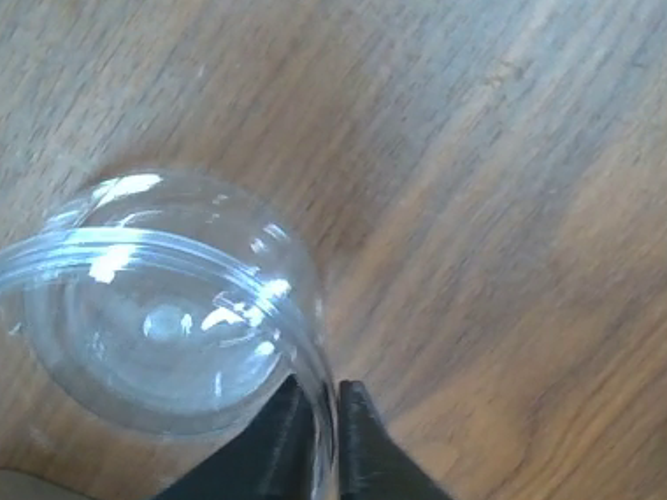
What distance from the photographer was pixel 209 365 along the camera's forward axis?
7.17 inches

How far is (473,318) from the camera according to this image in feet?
0.631

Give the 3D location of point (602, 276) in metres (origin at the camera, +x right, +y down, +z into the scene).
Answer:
(0.076, 0.008, 0.190)

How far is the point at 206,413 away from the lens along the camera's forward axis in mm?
188

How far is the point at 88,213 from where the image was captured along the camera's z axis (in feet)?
0.572

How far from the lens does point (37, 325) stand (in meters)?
0.183

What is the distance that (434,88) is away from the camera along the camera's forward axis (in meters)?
0.169

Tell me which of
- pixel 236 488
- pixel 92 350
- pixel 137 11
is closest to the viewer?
pixel 236 488

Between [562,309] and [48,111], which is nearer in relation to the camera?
[48,111]

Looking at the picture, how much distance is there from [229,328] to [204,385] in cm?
1.9

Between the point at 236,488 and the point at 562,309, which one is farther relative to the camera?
the point at 562,309

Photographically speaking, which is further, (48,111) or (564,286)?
(564,286)

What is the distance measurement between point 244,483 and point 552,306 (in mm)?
130

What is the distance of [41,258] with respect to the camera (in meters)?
0.174

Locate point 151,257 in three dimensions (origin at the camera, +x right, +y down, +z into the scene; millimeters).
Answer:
(-45, 2, 171)

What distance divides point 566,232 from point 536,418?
6.0 centimetres

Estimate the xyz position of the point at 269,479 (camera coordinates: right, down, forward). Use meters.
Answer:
(-0.008, 0.030, 0.087)

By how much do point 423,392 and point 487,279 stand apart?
39mm

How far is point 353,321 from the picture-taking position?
190 mm

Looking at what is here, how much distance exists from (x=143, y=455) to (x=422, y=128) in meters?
0.124

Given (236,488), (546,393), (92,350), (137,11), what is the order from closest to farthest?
(236,488) → (137,11) → (92,350) → (546,393)

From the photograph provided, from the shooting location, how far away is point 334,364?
195 mm

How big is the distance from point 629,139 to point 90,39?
0.135m
